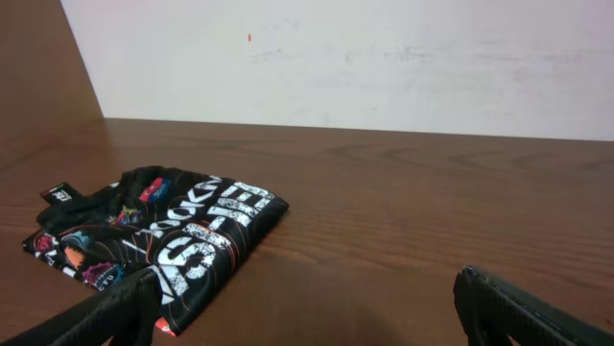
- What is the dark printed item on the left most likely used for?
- Wearing as clothing
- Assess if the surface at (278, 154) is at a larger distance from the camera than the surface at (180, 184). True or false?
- True
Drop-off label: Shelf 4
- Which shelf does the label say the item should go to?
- Shelf 4
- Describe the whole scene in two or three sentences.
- A folded black cloth item with white lettering and colourful prints lies on the left side of a brown wooden surface. The rest of the surface is mostly empty, with a pale wall behind it. Dark gripper fingers show at the bottom corners.
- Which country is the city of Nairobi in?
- Kenya
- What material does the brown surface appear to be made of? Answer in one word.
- Wood
